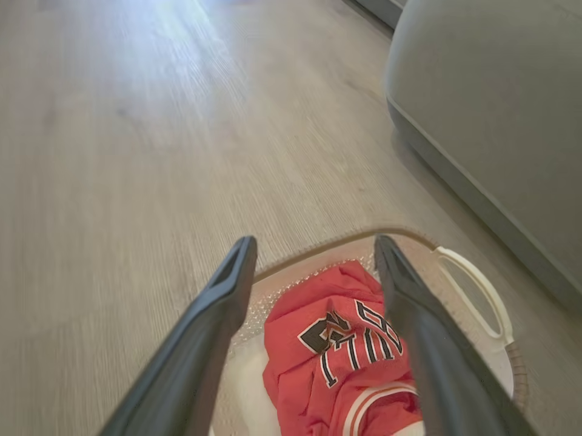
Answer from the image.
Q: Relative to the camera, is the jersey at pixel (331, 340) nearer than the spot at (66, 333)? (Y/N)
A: Y
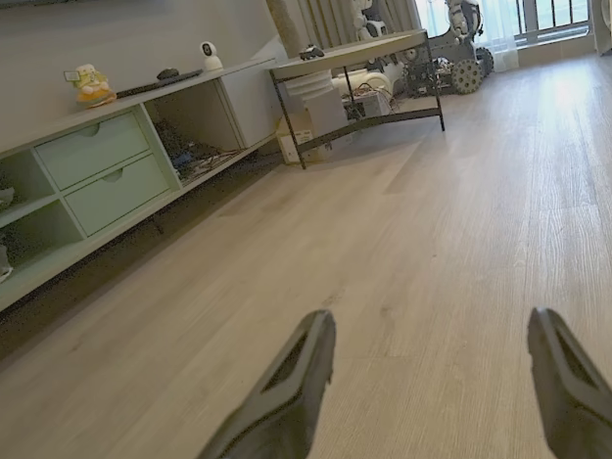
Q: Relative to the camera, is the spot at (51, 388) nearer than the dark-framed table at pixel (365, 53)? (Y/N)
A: Y
